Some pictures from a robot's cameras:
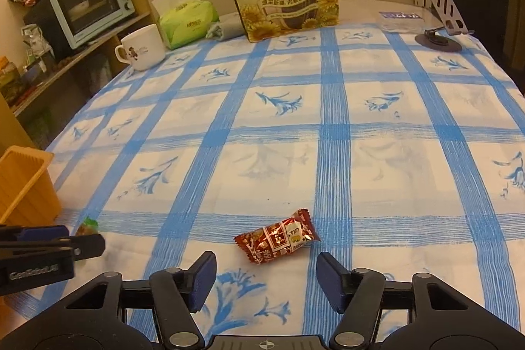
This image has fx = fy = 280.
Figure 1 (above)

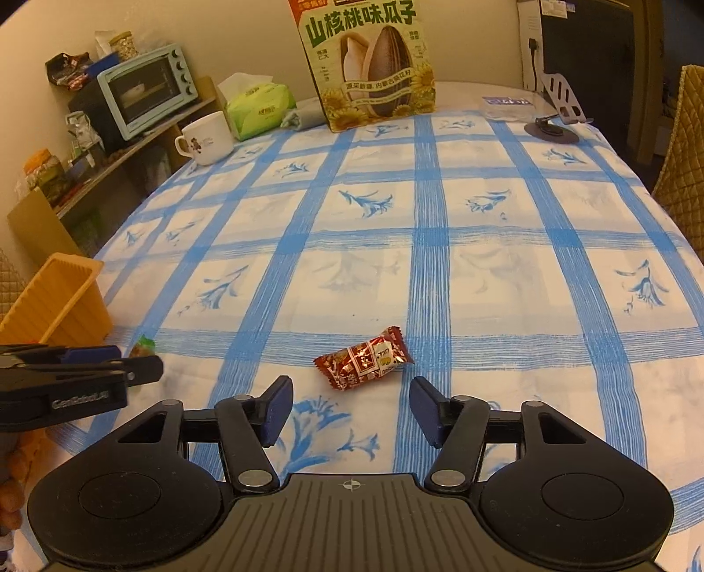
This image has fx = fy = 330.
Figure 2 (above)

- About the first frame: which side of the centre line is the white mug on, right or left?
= left
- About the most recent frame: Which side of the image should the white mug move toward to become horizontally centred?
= right
